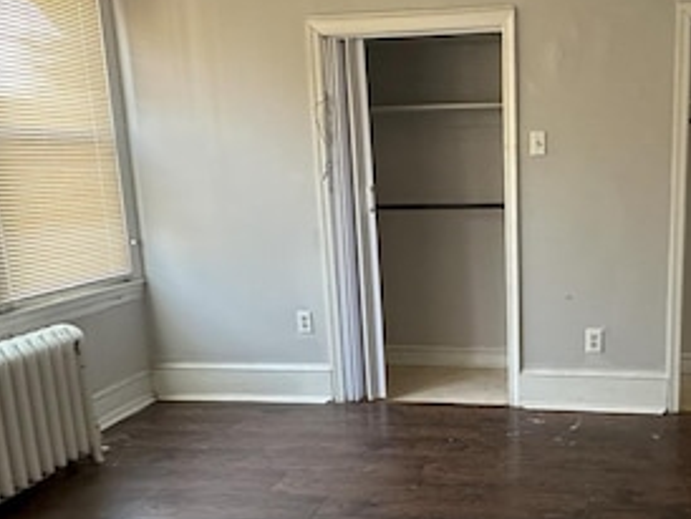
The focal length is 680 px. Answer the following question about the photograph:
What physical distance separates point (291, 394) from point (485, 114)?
2045 millimetres

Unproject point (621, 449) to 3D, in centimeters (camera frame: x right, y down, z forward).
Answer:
(129, 89, 290)

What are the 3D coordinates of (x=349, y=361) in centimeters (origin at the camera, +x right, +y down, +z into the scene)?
(7, 59, 394)

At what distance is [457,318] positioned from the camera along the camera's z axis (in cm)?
442

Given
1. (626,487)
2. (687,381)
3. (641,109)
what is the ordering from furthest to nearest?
(687,381) > (641,109) > (626,487)

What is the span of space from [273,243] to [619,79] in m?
2.04

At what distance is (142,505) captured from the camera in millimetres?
2946

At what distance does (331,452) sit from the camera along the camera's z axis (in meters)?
3.26

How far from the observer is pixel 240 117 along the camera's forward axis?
3.87 m

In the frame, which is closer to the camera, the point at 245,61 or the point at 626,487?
the point at 626,487

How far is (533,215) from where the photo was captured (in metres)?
3.39

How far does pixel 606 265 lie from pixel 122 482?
8.06 feet

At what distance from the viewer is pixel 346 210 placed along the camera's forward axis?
3797mm

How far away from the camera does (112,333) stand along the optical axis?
13.1 feet

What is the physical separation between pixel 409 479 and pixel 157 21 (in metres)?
2.70

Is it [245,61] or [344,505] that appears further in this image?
[245,61]

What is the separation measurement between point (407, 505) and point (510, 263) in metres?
1.39

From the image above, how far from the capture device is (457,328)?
4428 mm

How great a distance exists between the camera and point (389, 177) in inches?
175

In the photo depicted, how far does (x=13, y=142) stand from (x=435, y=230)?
7.36 ft

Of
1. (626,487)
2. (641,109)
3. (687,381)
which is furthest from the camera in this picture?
(687,381)

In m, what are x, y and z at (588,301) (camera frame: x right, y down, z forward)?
(1.29, 0.22, 3.36)

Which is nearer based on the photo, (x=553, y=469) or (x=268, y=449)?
(x=553, y=469)
